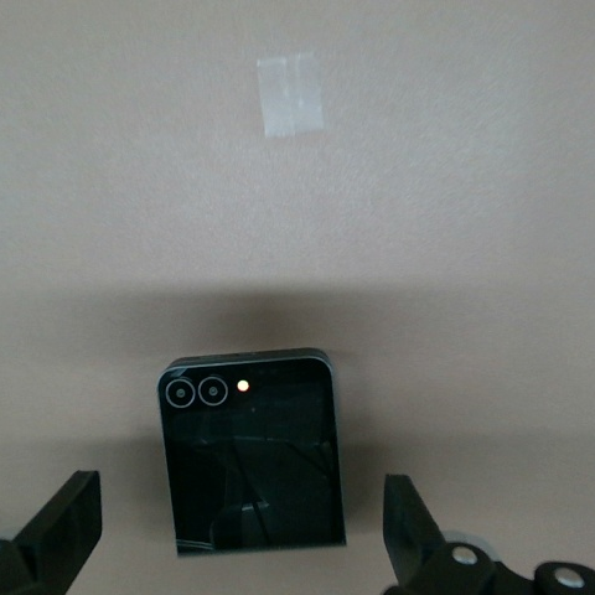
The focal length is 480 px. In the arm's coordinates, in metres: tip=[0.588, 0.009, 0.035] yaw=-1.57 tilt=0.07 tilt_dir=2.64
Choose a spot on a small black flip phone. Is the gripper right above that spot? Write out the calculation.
Small black flip phone: pixel (253, 453)
Spot straight below the gripper: (249, 454)
Gap right in the picture ≈ 0.002 m
Gap up in the picture ≈ 0.000 m
Picture right, in the arm's axes = (cos(yaw), sin(yaw)) = (cos(-1.57), sin(-1.57)) = (0.001, -1.000)
Picture up, in the arm's axes = (-sin(yaw), cos(yaw)) = (1.000, 0.001)
Move = gap right * picture right + gap up * picture up = 0.002 * (0.001, -1.000) + 0.000 * (1.000, 0.001) = (0.000, -0.002) m
New position = tip + move = (0.588, 0.009) + (0.000, -0.002) = (0.588, 0.007) m
Length of the move = sqrt(0.000^2 + (-0.002)^2) = 0.002 m
Lined up (within 0.02 m)? 0.002 < 0.02, so yes
